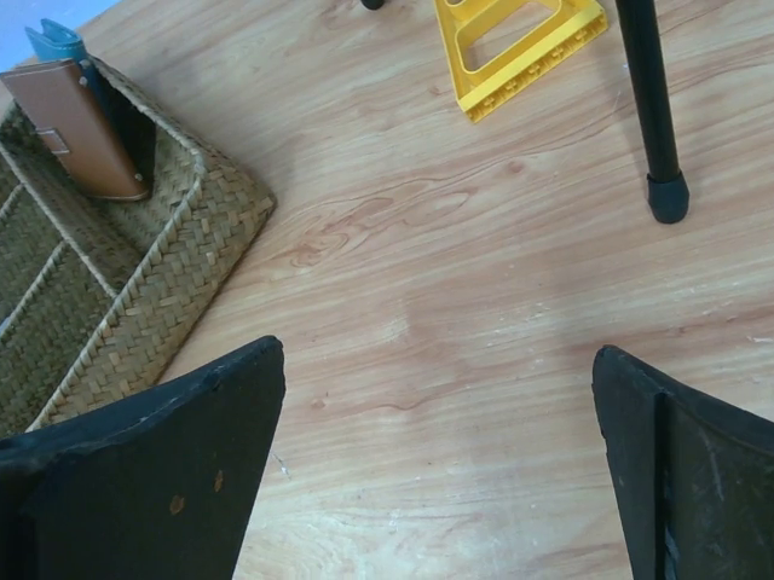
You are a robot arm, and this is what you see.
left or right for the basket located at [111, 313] Left
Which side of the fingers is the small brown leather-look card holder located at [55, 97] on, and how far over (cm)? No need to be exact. 29 centimeters to the left
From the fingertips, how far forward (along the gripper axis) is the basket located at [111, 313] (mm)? 105 millimeters
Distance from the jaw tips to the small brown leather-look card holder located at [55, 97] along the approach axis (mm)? 260 millimeters
